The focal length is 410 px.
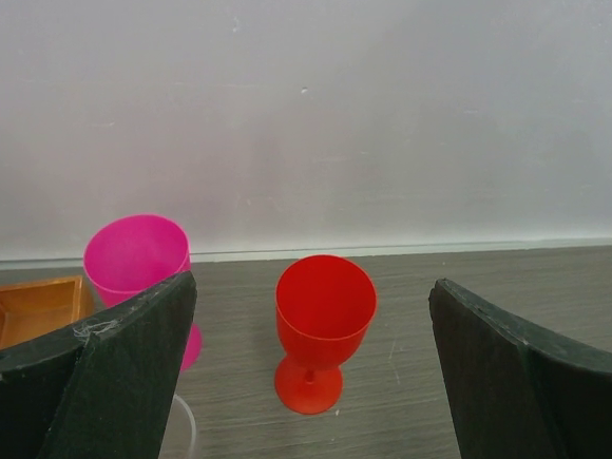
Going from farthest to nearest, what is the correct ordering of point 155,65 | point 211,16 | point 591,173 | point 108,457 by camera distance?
point 591,173, point 155,65, point 211,16, point 108,457

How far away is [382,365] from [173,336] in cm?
39.0

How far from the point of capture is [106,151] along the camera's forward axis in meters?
0.440

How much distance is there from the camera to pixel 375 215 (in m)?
0.569

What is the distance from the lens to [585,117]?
0.496 m

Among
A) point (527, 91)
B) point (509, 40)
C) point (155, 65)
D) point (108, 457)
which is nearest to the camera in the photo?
point (108, 457)

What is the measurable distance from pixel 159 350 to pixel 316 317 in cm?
29.0

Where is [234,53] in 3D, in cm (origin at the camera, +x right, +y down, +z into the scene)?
(-6.6, -16.3, 38.6)

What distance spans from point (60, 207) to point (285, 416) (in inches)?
13.69

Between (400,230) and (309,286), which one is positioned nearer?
(309,286)

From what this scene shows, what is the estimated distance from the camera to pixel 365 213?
1.846 ft

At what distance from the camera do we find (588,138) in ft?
1.706

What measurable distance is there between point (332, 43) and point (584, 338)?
0.487m

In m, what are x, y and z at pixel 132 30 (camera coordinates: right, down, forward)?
(-0.149, -0.171, 0.360)

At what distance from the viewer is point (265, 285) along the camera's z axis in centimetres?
53.4

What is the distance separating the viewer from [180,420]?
0.764 ft

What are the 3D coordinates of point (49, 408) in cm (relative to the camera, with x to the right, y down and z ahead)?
(-4.3, 3.0, 6.9)

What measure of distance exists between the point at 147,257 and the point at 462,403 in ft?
1.140

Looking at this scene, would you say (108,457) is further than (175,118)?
No

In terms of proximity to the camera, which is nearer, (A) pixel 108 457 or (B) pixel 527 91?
(A) pixel 108 457

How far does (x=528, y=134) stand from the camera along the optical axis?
0.503m

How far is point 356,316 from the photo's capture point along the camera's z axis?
0.358m
